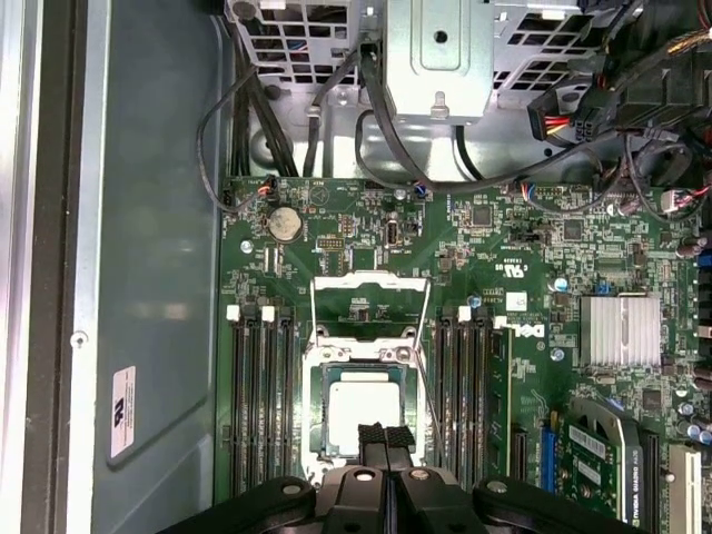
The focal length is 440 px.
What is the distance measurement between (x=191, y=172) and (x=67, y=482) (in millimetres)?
154

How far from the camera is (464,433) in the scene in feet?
0.884

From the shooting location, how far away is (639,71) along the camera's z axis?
0.196 metres

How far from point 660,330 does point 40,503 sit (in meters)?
0.320

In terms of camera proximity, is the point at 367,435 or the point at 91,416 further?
the point at 367,435

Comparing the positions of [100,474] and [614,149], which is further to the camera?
[614,149]

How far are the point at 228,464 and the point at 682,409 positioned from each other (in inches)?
11.22

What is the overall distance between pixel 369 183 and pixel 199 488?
0.212m

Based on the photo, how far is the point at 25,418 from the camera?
0.393 ft

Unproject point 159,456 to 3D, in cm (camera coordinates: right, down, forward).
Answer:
(-8.7, 8.1, 19.3)

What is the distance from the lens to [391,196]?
276 mm

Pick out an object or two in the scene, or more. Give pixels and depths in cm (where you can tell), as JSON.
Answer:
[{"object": "finned heatsink", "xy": [624, 329], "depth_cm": 26.3}, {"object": "cpu cover", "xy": [340, 283]}]

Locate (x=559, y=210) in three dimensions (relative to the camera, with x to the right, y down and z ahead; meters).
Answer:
(0.124, -0.038, 0.268)

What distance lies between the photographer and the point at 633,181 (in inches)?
10.57

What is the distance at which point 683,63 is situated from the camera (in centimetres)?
20.4

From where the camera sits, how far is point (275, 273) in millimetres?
273

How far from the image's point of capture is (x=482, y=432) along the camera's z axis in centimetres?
26.9

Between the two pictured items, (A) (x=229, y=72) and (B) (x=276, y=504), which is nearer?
(B) (x=276, y=504)
